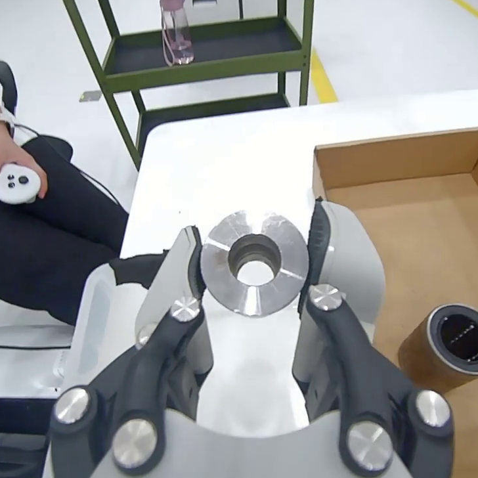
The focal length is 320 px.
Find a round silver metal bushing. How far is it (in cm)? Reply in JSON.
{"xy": [266, 230], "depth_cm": 11.3}
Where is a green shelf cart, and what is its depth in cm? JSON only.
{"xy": [243, 46], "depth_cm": 104.5}
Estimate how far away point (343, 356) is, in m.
0.075
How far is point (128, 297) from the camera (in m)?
0.268
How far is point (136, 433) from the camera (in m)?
0.057
